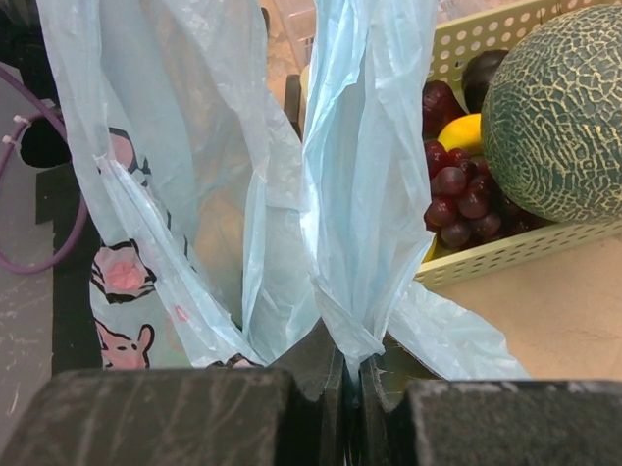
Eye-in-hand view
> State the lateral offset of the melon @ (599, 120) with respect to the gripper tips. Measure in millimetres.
Around 113 mm to the right.
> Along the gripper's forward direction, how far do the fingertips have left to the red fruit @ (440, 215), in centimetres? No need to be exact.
13 cm from the fingertips.
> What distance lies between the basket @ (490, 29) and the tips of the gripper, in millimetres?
334 mm in a straight line.
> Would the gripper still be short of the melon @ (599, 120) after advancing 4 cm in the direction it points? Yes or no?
Yes.
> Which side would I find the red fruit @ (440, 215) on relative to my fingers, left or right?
Right, I think.
